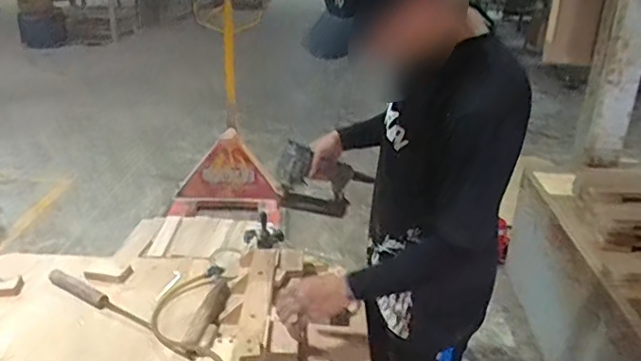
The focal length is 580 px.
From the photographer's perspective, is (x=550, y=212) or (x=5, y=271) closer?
(x=5, y=271)

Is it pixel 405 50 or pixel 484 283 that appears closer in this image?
pixel 484 283

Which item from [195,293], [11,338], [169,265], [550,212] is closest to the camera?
[11,338]

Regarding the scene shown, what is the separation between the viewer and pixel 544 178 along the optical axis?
8.688 ft

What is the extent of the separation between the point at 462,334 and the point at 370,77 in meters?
0.629

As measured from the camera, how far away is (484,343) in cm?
251.0

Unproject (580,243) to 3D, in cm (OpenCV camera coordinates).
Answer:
(94.6, 22.8, 209.7)

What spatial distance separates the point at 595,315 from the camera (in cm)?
202.6

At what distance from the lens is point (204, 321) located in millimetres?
1290

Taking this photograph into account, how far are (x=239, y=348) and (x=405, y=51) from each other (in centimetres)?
80.9

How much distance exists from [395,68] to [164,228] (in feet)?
4.826

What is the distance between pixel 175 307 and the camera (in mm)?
1344

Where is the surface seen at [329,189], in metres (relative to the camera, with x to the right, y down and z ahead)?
(0.024, 0.024, 1.543)

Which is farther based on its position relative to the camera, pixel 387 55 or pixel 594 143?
pixel 594 143

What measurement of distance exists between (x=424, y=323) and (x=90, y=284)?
81.6 centimetres

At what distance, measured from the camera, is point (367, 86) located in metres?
1.387

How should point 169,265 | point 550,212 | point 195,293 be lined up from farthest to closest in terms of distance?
1. point 550,212
2. point 169,265
3. point 195,293

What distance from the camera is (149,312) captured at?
1332 millimetres

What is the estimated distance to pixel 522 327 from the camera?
2.553 metres

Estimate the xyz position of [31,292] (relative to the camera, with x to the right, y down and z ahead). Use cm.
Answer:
(-69.5, 26.9, 138.9)

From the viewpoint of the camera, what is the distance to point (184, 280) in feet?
4.937

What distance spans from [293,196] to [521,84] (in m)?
0.640

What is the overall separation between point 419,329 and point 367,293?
15.6cm
